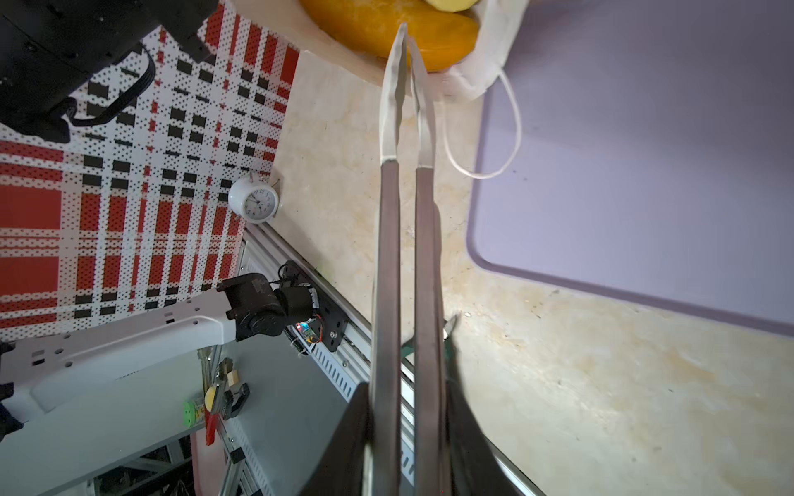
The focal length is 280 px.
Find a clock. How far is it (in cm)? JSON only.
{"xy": [252, 197], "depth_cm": 56.3}
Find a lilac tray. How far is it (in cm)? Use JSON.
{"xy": [641, 203], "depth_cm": 24.3}
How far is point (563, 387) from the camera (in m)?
0.279
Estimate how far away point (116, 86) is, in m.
0.450
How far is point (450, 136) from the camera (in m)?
0.358
